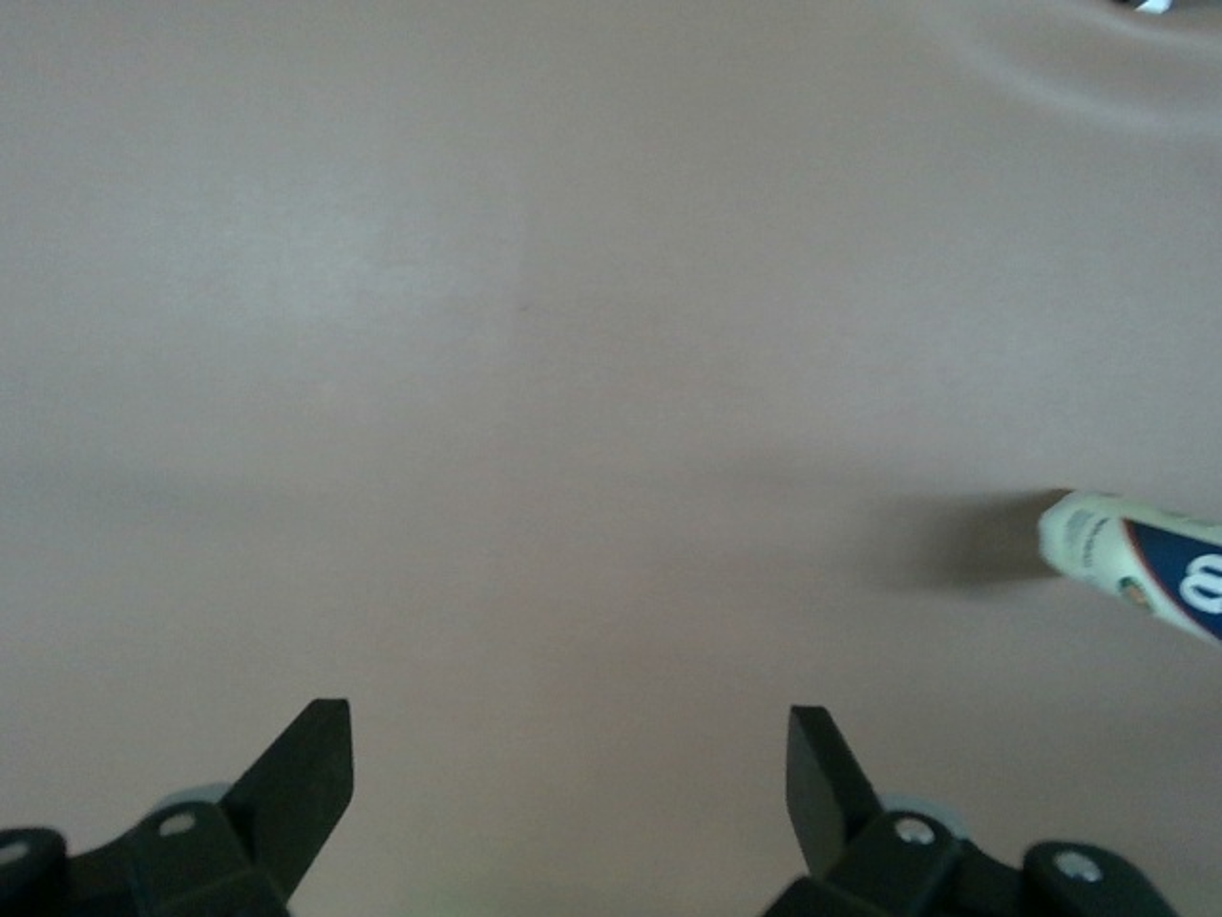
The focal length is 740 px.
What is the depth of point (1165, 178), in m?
0.577
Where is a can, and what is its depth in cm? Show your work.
Position in the image: (1144, 570)
Opposite edges: (1125, 599), (1150, 509)
Span in pixels = √((1150 - 1125)² + (599 - 509)²) = 93 px
Actual span ≈ 6.7 cm
Distance = focal length × actual span / span in pixels = 740 × 6.7 / 93 = 53.3 cm
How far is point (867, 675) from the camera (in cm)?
63.1
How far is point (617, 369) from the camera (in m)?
0.589
